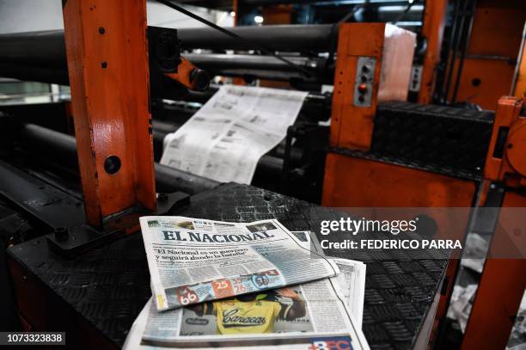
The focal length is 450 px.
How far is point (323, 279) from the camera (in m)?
0.943
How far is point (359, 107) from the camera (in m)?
1.777
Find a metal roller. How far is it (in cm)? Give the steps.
Position in the image: (261, 38)
Endpoints: (179, 38), (335, 34)
Span in pixels = √((335 - 179)² + (38 - 34)²) = 156 px
Physical span ≈ 71.1 cm
Distance from the camera = focal length · physical span / span in pixels = 450 · 71.1 / 156 = 205.1 cm
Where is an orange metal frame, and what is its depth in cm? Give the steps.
Position in the image: (384, 79)
Endpoints: (344, 147), (385, 24)
Span in pixels = √((385 - 344)² + (147 - 24)²) = 130 px
Physical span ≈ 52.2 cm
Distance from the camera = focal length · physical span / span in pixels = 450 · 52.2 / 130 = 180.7 cm
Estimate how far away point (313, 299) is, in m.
0.890
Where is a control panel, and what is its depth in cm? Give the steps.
Position in the image: (364, 81)
Endpoints: (361, 106), (367, 57)
Span in pixels = √((367 - 361)² + (106 - 57)²) = 49 px
Physical span ≈ 19.2 cm
Distance from the camera = focal length · physical span / span in pixels = 450 · 19.2 / 49 = 176.3 cm
